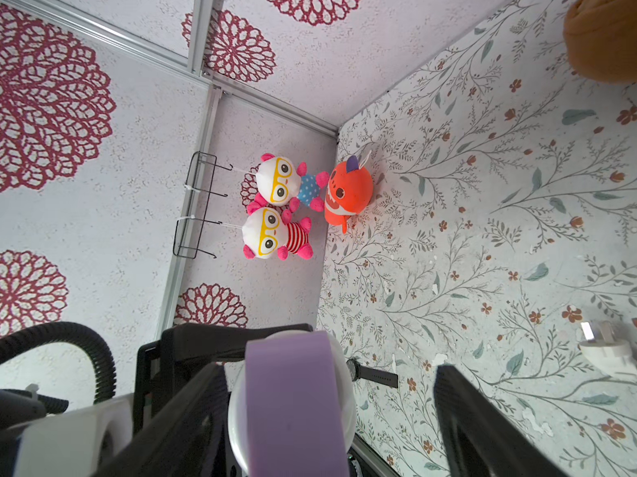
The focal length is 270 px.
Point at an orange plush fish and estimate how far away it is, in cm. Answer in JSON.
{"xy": [350, 186], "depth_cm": 58.4}
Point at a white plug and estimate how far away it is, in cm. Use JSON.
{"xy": [607, 351], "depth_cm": 23.9}
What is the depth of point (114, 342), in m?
0.602
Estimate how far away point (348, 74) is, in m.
0.665
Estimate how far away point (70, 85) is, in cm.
59.4
